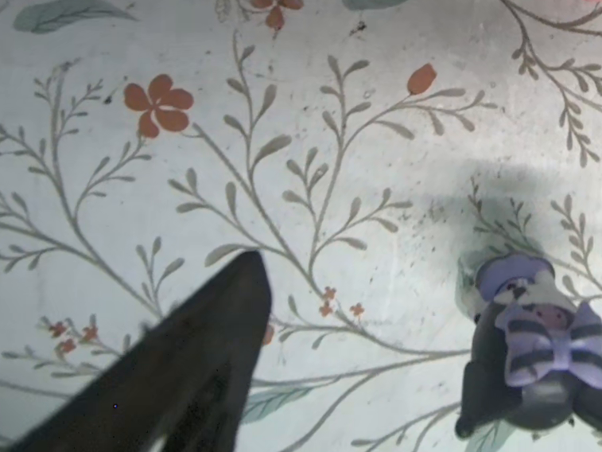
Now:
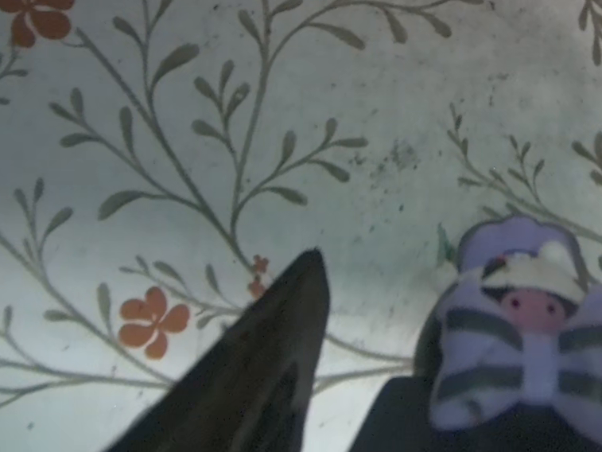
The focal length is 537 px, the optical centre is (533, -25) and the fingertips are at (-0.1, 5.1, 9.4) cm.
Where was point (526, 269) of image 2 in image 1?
[537, 291]
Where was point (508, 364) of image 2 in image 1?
[546, 349]
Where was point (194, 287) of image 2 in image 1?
[279, 312]
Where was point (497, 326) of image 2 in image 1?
[538, 328]
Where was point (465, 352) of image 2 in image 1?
[525, 344]
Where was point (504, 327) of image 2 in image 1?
[542, 328]
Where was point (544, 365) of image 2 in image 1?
[563, 348]
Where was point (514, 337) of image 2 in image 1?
[546, 333]
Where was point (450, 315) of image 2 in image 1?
[511, 324]
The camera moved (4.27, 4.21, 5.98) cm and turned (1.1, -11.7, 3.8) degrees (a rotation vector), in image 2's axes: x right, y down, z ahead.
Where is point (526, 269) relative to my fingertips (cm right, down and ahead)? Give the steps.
Match in image 1: (537, 291)
Lens distortion: small
Without the rotation = (537, 291) rotated by (-1.1, 11.7, -3.8) degrees = (671, 309)
Shift in x = 671 - 526 = 145 px
Pixels from centre = 671 - 533 = 138 px
Depth = (focal length * move right - pixels from centre * move ahead) / shift = (537 * 4.27 - 138 * 5.98) / 145 = (2292.99 - 825.24) / 145 = 1467.75 / 145 = 10.1 cm
Right of the camera ≈ -0.1 cm
Down from the camera ≈ 5.2 cm
Offset = (right, down, depth) - fingertips = (-0.1, 5.2, 10.1) - (-0.1, 5.1, 9.4) = (0.0, 0.1, 0.7) cm
Between the fingers? maybe
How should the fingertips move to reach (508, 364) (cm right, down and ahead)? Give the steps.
Match in image 1: (546, 349)
Lens distortion: small
Without the rotation = (546, 349) rotated by (-1.1, 11.7, -3.8) degrees = (685, 371)
Shift in x = 685 - 508 = 177 px
Pixels from centre = 685 - 533 = 152 px
Depth = (focal length * move right - pixels from centre * move ahead) / shift = (537 * 4.27 - 152 * 5.98) / 177 = (2292.99 - 908.96) / 177 = 1384.03 / 177 = 7.8 cm
Right of the camera ≈ -0.4 cm
Down from the camera ≈ 5.3 cm
Offset = (right, down, depth) - fingertips = (-0.4, 5.3, 7.8) - (-0.1, 5.1, 9.4) = (-0.3, 0.2, -1.6) cm
Between the fingers? yes
